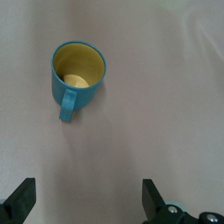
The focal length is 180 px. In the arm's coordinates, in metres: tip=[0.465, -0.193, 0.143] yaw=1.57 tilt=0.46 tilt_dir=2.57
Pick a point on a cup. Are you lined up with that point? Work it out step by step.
Cup: pixel (78, 75)
Where the gripper would land: (72, 177)
Gap right in the image ≈ 0.006 m
Gap up in the image ≈ 0.181 m
Image right, in the arm's axes = (cos(yaw), sin(yaw)) = (cos(1.57), sin(1.57)) = (0.001, 1.000)
Image up, in the arm's axes = (-sin(yaw), cos(yaw)) = (-1.000, 0.001)
Move = gap right × image right + gap up × image up = 0.006 × (0.001, 1.000) + 0.181 × (-1.000, 0.001) = (-0.181, 0.006) m
Goal = tip + move = (0.465, -0.193) + (-0.181, 0.006) = (0.284, -0.187) m
Length of the move = √((-0.181)² + 0.006²) = 0.181 m
Lined up (within 0.02 m)? 0.181 ≥ 0.02, so no
